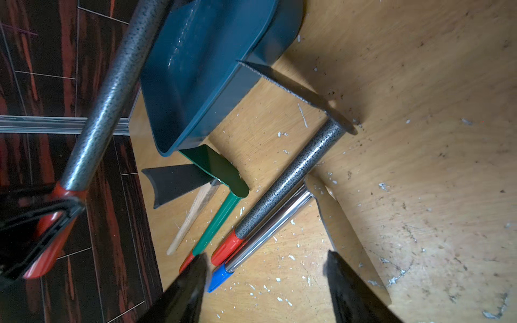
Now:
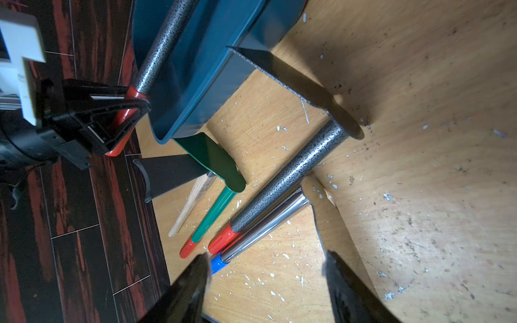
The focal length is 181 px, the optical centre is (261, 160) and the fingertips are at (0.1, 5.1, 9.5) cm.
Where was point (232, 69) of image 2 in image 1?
[237, 83]
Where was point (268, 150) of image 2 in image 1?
[270, 155]
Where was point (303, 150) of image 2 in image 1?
[304, 149]
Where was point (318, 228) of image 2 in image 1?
[324, 221]
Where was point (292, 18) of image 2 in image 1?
[289, 39]
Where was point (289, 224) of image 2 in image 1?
[293, 224]
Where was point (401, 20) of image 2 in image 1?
[379, 37]
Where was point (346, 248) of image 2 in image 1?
[349, 240]
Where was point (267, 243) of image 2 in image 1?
[272, 246]
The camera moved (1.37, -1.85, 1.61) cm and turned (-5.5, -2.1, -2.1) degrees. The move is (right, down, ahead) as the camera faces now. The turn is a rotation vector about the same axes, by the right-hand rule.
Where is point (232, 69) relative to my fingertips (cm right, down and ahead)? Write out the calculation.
In image 1: (237, 83)
Lens distortion: small
Without the rotation = (237, 83) rotated by (5.5, 2.1, 2.1) degrees = (246, 61)
Shift in x = 246 - 232 = 14 px
Pixels from centre = 246 - 261 = -15 px
Depth = (focal length * move right - pixels from centre * move ahead) / shift = (181 * 1.37 - (-15) * 1.61) / 14 = (247.97 - (-24.15)) / 14 = 272.12 / 14 = 19.4 cm
Right of the camera ≈ -3.1 cm
Down from the camera ≈ -9.0 cm
Offset = (right, down, depth) - fingertips = (-3.1, -9.0, 19.4) - (0.1, 5.1, 9.5) = (-3.2, -14.1, 9.9) cm
Between the fingers? no
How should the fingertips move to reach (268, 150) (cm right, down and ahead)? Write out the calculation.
In image 1: (270, 155)
Lens distortion: small
Without the rotation = (270, 155) rotated by (5.5, 2.1, 2.1) degrees = (277, 138)
Shift in y = 138 - 150 = -12 px
Pixels from centre = 138 - 160 = -22 px
Depth = (focal length * move down - pixels from centre * move ahead) / shift = (181 * (-1.85) - (-22) * 1.61) / (-12) = (-334.85 - (-35.42)) / (-12) = -299.43 / (-12) = 25.0 cm
Right of the camera = (x - centre x) * depth / focal length = (268 - 261) * 25.0 / 181 = 1.0 cm
Down from the camera = (y - centre y) * depth / focal length = (150 - 160) * 25.0 / 181 = -1.4 cm
Offset = (right, down, depth) - fingertips = (1.0, -1.4, 25.0) - (0.1, 5.1, 9.5) = (0.9, -6.5, 15.5) cm
Between the fingers? no
